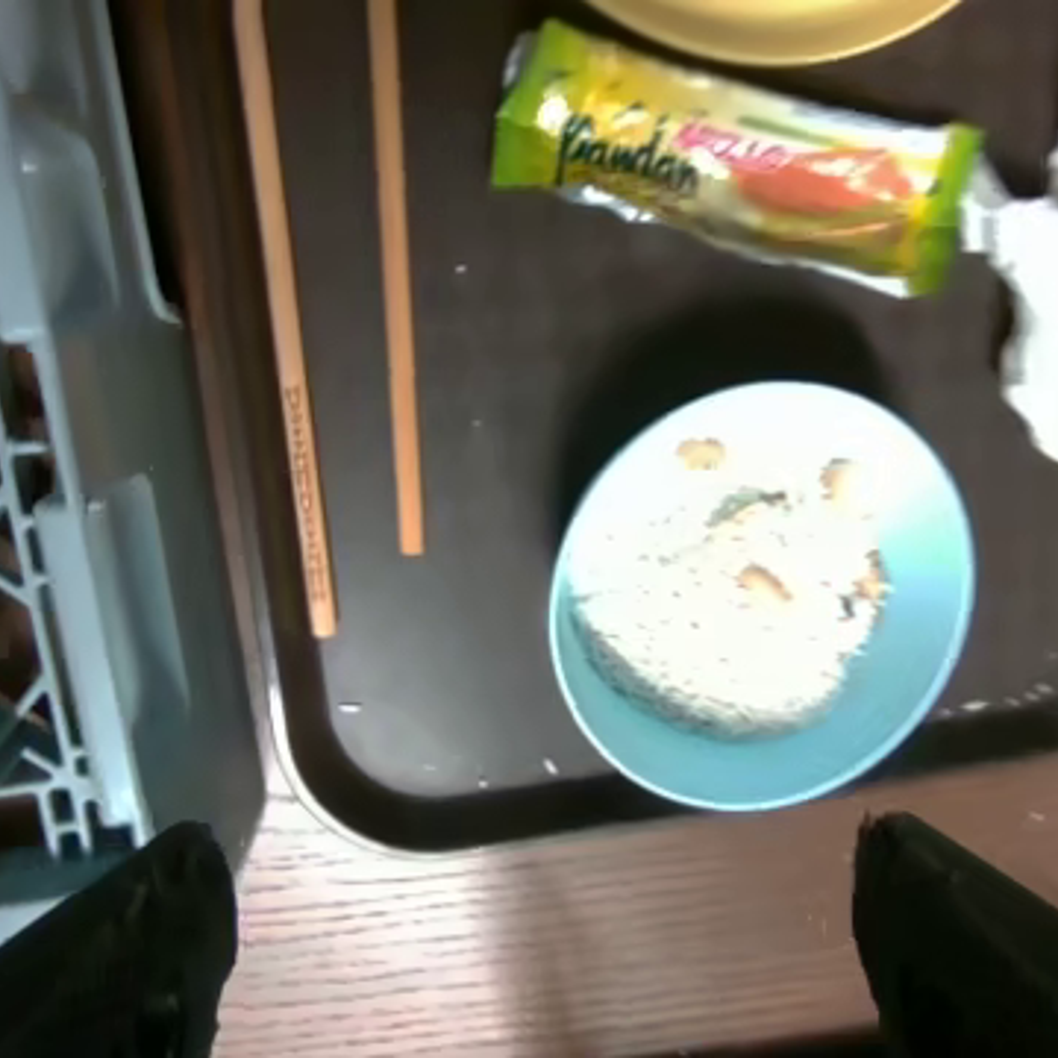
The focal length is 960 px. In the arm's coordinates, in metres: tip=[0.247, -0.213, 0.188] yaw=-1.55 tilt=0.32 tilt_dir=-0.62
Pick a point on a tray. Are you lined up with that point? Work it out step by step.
Tray: at (589, 318)
Going straight down, the gripper lands at: (404, 516)
Gap right in the image ≈ 0.054 m
Gap up in the image ≈ 0.057 m
Image right, in the arm's axes = (cos(yaw), sin(yaw)) = (cos(-1.55), sin(-1.55)) = (0.021, -1.000)
Image up, in the arm's axes = (-sin(yaw), cos(yaw)) = (1.000, 0.021)
Move = gap right * image right + gap up * image up = 0.054 * (0.021, -1.000) + 0.057 * (1.000, 0.021) = (0.058, -0.053) m
Target = tip + move = (0.247, -0.213) + (0.058, -0.053) = (0.305, -0.266) m
Distance to move = sqrt(0.058^2 + (-0.053)^2) = 0.079 m
Lined up (within 0.02 m)? 0.079 >= 0.02, so no
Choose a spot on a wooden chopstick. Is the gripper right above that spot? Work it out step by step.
Wooden chopstick: at (307, 445)
Going straight down, the gripper lands at: (404, 516)
Gap right in the image ≈ -0.027 m
Gap up in the image ≈ 0.022 m
Image right, in the arm's axes = (cos(yaw), sin(yaw)) = (cos(-1.55), sin(-1.55)) = (0.021, -1.000)
Image up, in the arm's axes = (-sin(yaw), cos(yaw)) = (1.000, 0.021)
Move = gap right * image right + gap up * image up = -0.027 * (0.021, -1.000) + 0.022 * (1.000, 0.021) = (0.021, 0.027) m
Target = tip + move = (0.247, -0.213) + (0.021, 0.027) = (0.268, -0.186) m
Distance to move = sqrt(0.021^2 + 0.027^2) = 0.034 m
Lined up (within 0.02 m)? 0.034 >= 0.02, so no
